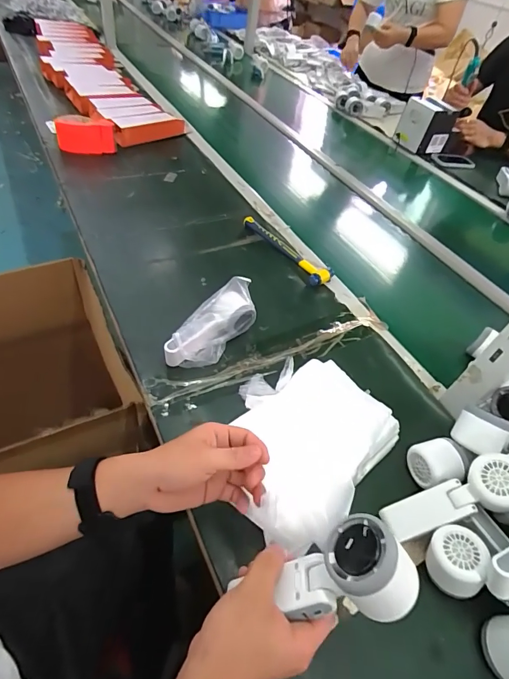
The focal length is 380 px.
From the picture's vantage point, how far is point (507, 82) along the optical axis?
4.560 feet

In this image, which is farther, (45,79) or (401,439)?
(45,79)

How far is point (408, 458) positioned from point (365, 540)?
0.776 ft

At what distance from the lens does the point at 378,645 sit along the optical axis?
0.409 meters

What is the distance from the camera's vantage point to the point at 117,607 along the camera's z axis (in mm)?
605

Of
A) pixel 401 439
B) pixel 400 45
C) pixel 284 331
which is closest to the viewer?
pixel 401 439

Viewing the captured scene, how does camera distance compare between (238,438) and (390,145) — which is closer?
(238,438)

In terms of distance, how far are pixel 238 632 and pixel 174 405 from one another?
30.1 cm

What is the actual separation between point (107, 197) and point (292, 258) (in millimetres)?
450

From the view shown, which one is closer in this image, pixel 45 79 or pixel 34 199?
pixel 45 79

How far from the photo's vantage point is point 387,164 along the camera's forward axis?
141.1 centimetres

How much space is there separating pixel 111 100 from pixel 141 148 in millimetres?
210

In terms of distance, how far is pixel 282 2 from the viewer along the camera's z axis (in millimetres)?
2119

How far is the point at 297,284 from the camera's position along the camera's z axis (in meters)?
0.754

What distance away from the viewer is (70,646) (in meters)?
0.544

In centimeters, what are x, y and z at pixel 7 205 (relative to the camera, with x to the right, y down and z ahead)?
(-128.0, -69.7, 192.3)

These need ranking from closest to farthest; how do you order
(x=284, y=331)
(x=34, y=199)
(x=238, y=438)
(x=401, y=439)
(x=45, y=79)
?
(x=238, y=438), (x=401, y=439), (x=284, y=331), (x=45, y=79), (x=34, y=199)

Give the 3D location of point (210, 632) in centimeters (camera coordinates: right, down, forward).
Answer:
(-3.3, 22.2, 30.3)

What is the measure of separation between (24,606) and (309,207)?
214.4cm

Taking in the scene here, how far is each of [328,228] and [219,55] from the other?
3.511 ft

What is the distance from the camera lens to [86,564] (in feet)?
2.000

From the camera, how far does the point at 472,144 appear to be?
131.7 centimetres

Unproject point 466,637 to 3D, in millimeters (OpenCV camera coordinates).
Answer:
(224, 313, 425)
